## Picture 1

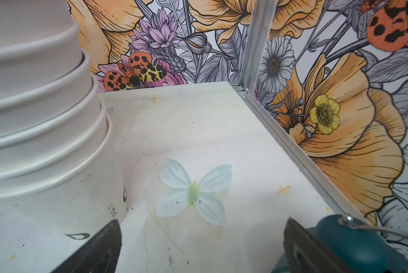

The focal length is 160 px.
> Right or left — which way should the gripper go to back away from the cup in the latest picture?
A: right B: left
A
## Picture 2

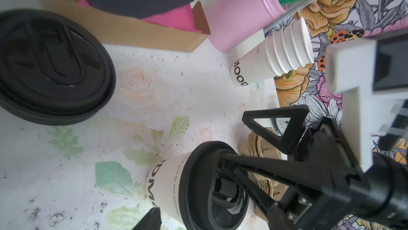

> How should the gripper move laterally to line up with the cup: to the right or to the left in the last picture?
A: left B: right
B
